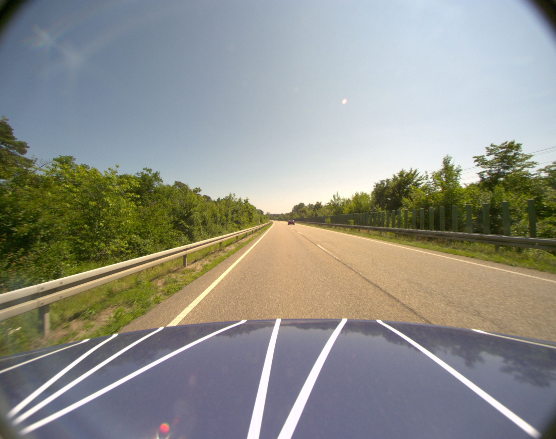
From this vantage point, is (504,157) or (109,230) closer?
(109,230)

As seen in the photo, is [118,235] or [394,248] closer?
[394,248]

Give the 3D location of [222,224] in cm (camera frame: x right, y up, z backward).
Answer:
(-628, -31, -2163)

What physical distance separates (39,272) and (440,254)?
1421cm

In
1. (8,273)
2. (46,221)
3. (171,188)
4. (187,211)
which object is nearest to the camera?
(8,273)

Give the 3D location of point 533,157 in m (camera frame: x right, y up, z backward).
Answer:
(17.37, 4.37, -13.34)

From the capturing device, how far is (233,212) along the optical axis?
2602 centimetres

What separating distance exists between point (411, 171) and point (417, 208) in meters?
13.2

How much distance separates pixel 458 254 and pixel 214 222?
17.3 m

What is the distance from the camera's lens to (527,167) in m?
14.1

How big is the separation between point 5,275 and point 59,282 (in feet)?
3.81

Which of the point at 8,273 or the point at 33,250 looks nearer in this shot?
the point at 8,273

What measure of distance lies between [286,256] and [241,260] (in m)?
1.98

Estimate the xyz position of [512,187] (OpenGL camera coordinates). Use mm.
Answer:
(17272, 2561, -14426)

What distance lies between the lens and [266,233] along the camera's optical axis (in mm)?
22787

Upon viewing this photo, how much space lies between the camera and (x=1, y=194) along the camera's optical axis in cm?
513

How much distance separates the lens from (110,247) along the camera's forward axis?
960 centimetres

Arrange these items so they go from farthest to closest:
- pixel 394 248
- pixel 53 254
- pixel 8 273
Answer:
pixel 394 248, pixel 53 254, pixel 8 273

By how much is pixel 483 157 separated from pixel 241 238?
68.9 ft

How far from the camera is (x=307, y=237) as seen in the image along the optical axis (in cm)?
1750

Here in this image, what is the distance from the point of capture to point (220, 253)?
10.4m

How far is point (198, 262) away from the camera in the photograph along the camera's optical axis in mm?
8571

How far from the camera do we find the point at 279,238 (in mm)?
16865
